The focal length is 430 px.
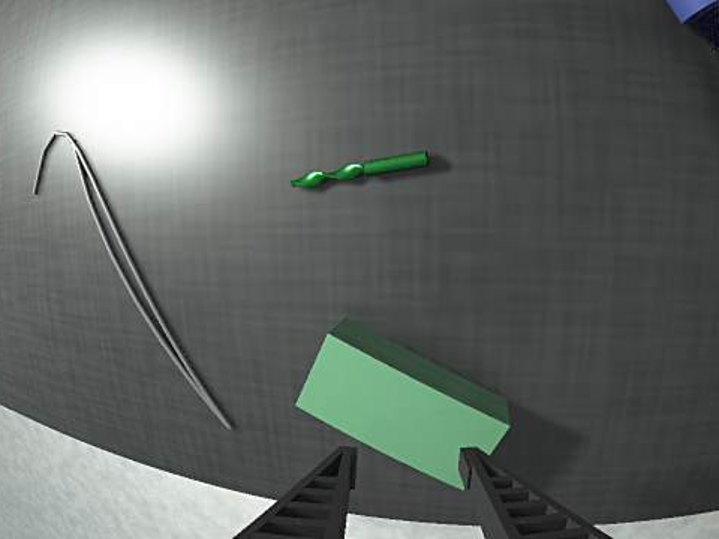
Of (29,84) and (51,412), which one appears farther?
(51,412)

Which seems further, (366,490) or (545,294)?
(366,490)

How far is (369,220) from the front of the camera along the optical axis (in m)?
0.20

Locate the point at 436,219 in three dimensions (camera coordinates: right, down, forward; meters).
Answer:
(0.034, -0.022, 0.190)

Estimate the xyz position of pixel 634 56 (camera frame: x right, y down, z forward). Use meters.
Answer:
(0.124, -0.098, 0.153)

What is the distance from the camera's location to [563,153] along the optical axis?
17.1cm

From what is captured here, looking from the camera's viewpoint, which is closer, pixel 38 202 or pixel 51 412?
pixel 38 202

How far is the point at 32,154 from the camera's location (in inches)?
10.05

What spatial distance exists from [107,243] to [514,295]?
0.768ft

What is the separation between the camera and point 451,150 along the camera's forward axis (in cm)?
18.3

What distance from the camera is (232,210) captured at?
0.21 metres

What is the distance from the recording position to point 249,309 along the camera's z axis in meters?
0.22

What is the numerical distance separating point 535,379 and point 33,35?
42.3 centimetres

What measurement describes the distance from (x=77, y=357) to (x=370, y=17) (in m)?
0.29

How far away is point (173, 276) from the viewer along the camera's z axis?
0.761 feet

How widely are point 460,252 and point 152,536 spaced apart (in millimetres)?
1828

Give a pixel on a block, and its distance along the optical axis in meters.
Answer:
[402, 402], 0.179 meters

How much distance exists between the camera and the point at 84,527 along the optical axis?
60.35 inches
